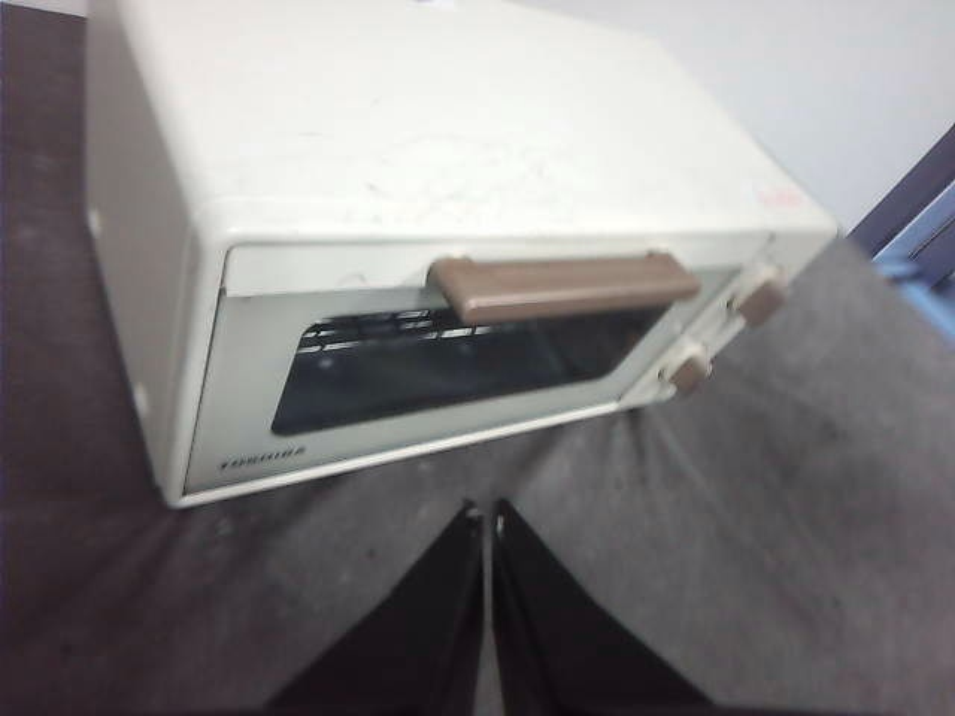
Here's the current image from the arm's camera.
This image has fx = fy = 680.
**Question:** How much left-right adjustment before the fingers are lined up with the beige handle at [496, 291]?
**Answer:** Right 3mm.

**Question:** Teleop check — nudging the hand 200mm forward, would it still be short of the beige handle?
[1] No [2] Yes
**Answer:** [1]

